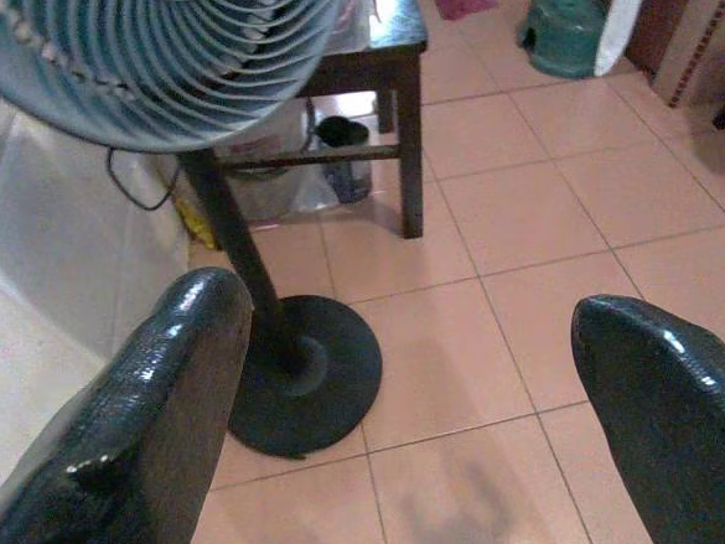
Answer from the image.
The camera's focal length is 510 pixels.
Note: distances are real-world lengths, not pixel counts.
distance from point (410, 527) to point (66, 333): 0.520 m.
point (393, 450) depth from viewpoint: 0.781 m.
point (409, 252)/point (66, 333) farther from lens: Point (409, 252).
